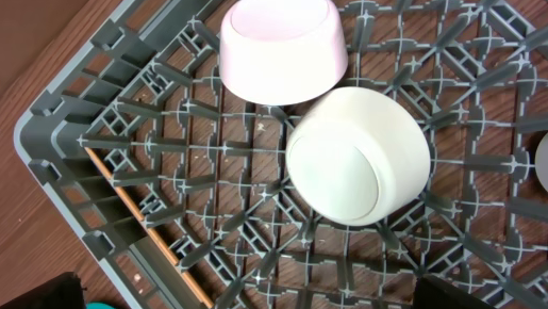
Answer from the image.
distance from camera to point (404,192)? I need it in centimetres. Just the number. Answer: 26.5
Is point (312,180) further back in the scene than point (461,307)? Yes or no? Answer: Yes
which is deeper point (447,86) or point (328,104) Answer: point (447,86)
